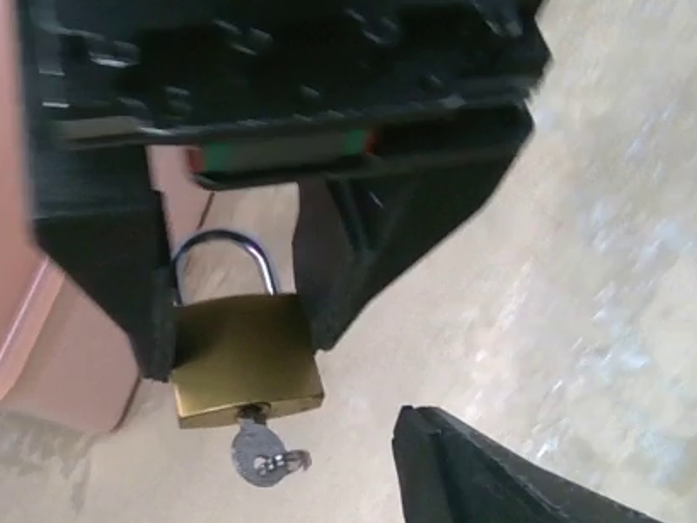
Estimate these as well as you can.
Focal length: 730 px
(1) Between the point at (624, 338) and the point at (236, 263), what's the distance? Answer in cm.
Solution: Approx. 23.4 cm
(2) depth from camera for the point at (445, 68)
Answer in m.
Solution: Approx. 0.118 m
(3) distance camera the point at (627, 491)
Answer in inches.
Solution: Approx. 12.7 in
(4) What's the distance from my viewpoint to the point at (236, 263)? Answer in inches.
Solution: Approx. 18.7 in
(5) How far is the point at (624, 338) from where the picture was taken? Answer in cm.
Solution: Approx. 35.5 cm
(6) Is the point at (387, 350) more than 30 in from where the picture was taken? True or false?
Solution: False
